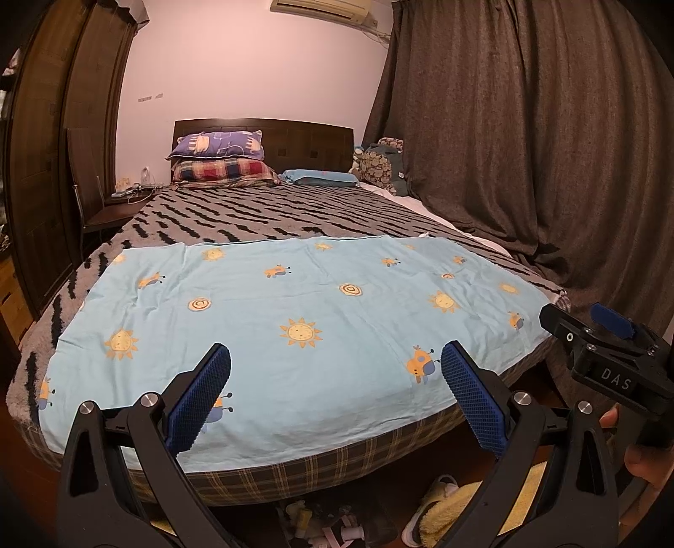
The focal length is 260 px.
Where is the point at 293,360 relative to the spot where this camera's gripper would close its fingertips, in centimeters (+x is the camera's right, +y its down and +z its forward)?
(-5.8, 8.3, 19.6)

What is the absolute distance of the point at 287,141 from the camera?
71.40 inches

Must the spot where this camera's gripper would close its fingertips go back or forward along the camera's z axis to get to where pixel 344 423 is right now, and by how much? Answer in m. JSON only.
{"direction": "forward", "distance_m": 0.136}

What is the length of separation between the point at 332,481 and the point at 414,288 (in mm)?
396

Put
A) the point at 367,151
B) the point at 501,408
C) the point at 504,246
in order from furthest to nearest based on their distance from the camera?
the point at 367,151 → the point at 504,246 → the point at 501,408

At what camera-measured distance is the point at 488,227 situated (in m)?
1.16

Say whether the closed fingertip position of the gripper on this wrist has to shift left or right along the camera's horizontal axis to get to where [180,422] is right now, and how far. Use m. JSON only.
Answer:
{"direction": "left", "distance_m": 0.051}

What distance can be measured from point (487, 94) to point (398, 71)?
1.01 m

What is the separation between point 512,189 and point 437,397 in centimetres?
112.6

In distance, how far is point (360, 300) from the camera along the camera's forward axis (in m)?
0.47

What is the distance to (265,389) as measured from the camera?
0.904ft

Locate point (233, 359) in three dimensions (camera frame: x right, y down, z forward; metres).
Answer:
(-0.136, 0.115, 0.308)

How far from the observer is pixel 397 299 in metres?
0.48

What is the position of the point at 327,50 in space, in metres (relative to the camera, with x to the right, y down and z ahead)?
(-0.081, -1.859, 1.598)

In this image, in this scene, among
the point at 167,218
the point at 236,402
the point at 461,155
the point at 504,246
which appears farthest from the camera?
the point at 461,155

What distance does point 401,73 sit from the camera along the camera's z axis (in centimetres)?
159.2

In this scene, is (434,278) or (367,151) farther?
(367,151)

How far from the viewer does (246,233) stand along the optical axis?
0.74 metres

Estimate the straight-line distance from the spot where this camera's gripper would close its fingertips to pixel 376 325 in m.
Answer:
0.29

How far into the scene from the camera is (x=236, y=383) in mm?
274

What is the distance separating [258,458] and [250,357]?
0.14 meters

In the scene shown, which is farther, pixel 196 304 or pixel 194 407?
pixel 196 304

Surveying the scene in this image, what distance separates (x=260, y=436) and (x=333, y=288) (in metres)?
0.32

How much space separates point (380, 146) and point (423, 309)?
1.77 meters

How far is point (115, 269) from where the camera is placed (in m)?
0.43

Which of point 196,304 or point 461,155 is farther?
point 461,155

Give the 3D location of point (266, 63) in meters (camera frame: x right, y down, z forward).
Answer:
(-0.555, -1.635, 1.492)
